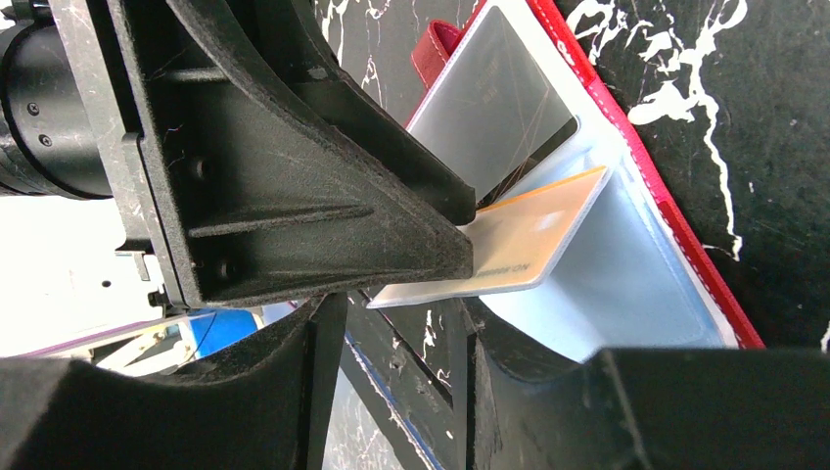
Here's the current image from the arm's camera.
How far must I push the gripper forward so the fingertips line up with the dark red card holder seen at <434, 54> in cm? A rough figure will do.
10
Is the gripper to the left of the orange credit card seen at <548, 230> in the image? Yes or no?
Yes.
Does the dark red card holder seen at <434, 54> appear on the left or right relative to the tool tip?
right
